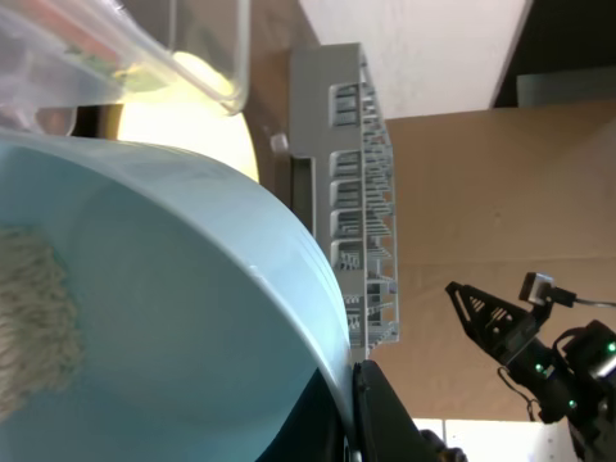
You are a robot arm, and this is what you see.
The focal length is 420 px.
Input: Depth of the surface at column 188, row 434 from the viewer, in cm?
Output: 14.5 centimeters
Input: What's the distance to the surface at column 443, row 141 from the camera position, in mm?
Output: 1092 millimeters
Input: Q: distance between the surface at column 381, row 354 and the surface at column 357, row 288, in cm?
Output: 65.8 centimeters
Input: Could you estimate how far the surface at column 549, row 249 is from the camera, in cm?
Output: 100.0 centimeters
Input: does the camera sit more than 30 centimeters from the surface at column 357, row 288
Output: yes
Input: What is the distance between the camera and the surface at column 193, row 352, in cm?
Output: 14.7 centimeters
